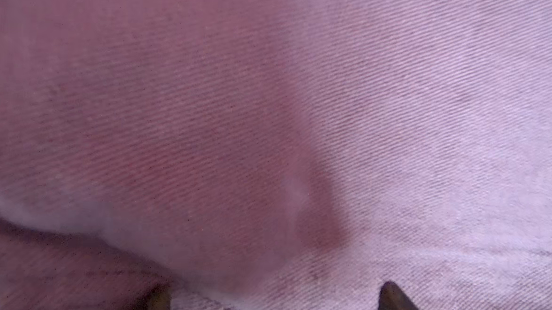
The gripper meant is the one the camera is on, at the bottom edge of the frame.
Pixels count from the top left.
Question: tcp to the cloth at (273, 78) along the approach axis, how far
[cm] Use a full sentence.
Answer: Counting only the direction the gripper points, the cloth at (273, 78) is ahead of the jaw tips by 3.6 cm.

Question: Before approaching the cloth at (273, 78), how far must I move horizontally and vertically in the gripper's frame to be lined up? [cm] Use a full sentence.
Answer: Aligning the claw with the cloth at (273, 78) in the tool frame takes 0.1 cm to the right and 5.4 cm up.

